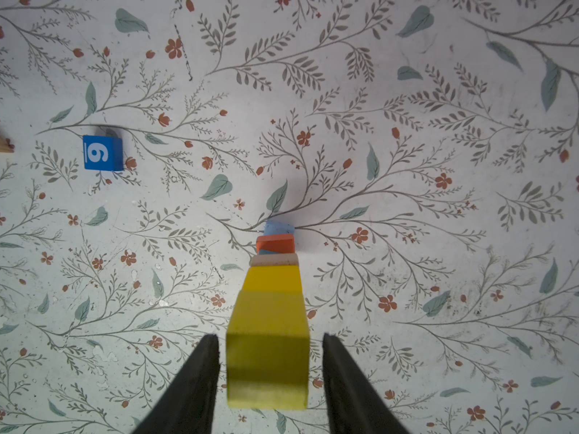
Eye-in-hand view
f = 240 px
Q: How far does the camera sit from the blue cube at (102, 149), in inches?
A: 9.0
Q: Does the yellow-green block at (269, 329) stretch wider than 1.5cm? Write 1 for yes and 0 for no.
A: 1
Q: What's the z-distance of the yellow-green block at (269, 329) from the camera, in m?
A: 0.088
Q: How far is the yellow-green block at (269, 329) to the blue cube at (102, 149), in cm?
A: 23.1
